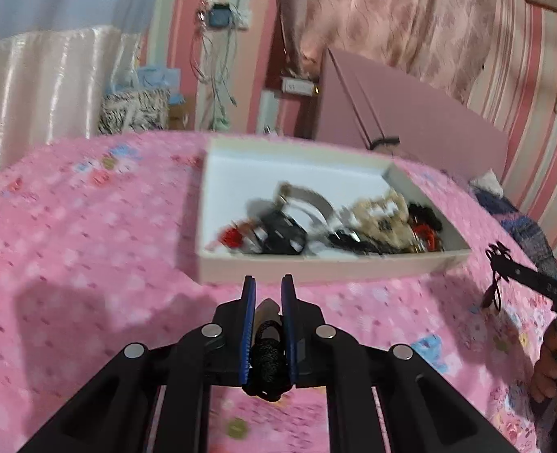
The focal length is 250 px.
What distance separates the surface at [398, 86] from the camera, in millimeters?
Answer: 1036 mm.
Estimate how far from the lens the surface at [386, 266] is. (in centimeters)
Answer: 21.9 cm.
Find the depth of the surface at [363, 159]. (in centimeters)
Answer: 41.7 cm.
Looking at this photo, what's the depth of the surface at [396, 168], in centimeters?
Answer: 41.9 cm.
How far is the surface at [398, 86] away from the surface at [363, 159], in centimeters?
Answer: 97.7 cm.
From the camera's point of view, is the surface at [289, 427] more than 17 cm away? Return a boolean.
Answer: False
